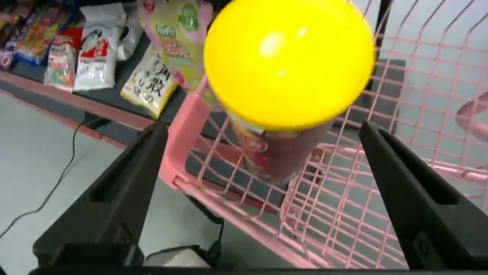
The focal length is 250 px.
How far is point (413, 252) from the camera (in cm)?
8.3
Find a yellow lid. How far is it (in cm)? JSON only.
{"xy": [288, 52], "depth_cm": 9.2}
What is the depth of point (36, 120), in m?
1.412
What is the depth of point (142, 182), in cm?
9.3
